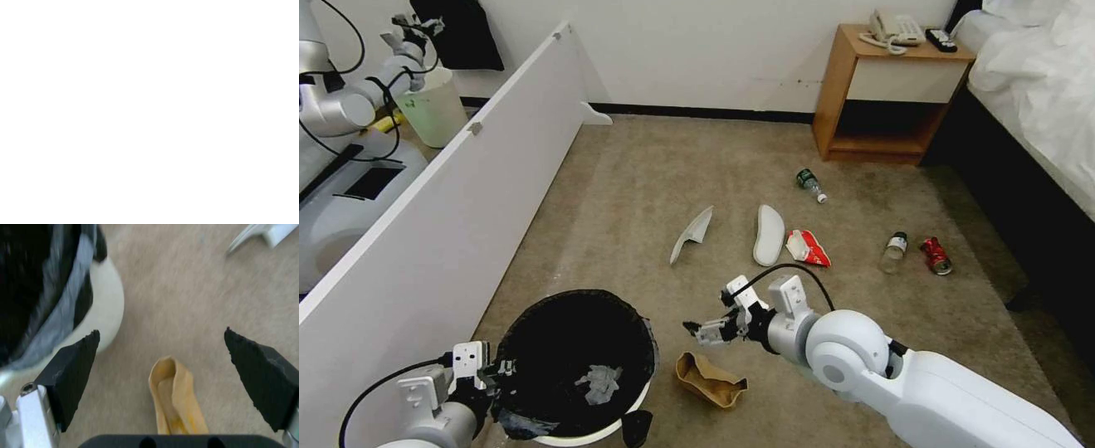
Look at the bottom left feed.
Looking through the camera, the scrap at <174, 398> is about 31.8 cm away.
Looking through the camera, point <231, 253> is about 47.0 cm away.
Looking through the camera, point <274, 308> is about 40.0 cm away.
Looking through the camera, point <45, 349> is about 14.0 cm away.
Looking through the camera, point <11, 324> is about 11.7 cm away.
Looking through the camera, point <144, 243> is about 53.3 cm away.
